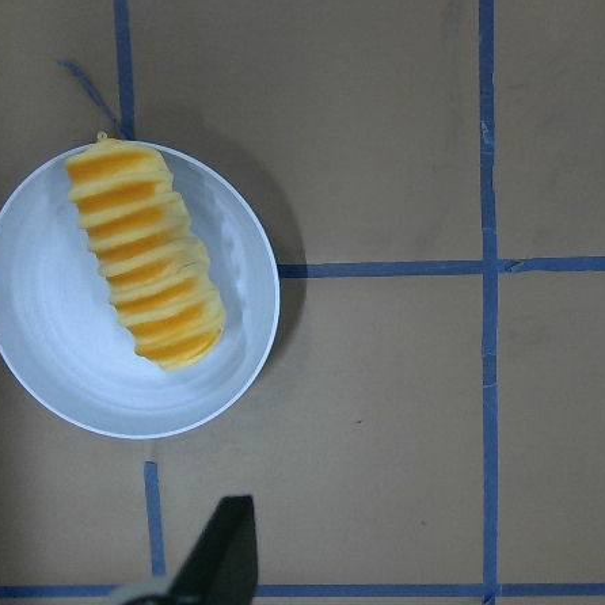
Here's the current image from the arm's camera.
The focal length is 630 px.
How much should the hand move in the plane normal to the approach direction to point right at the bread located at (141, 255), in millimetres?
It's 169 mm to the left and 47 mm up.
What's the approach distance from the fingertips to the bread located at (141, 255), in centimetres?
23.3 cm.
